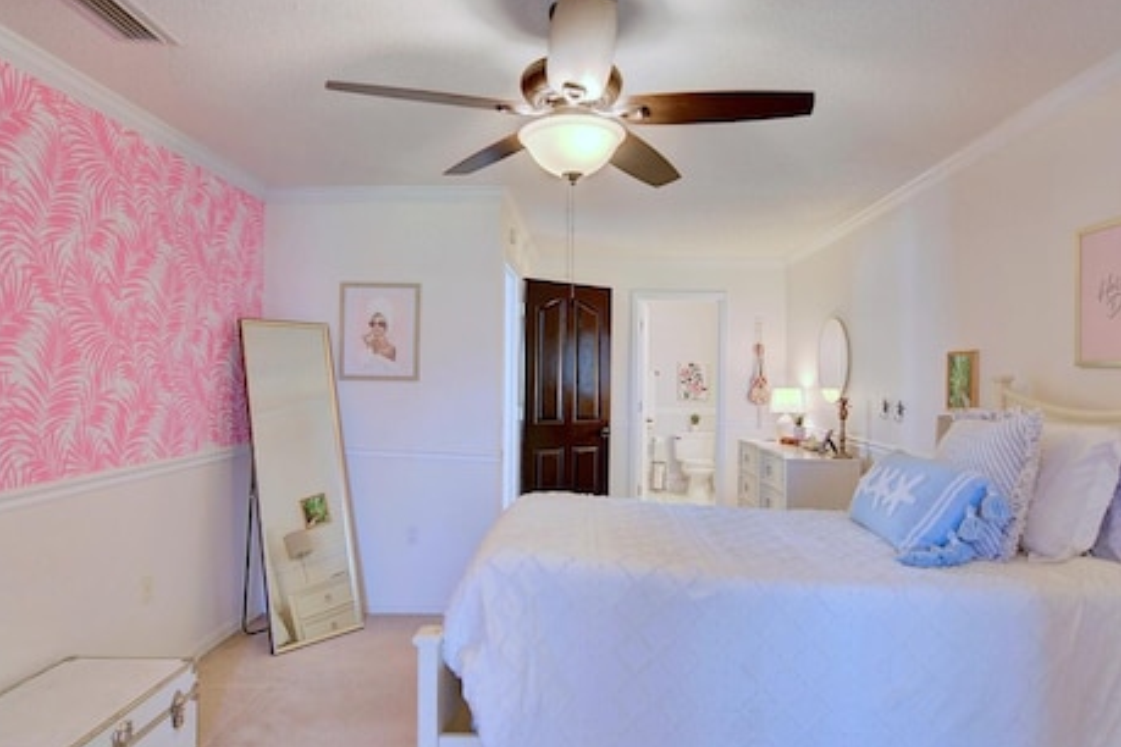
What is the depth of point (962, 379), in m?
2.998
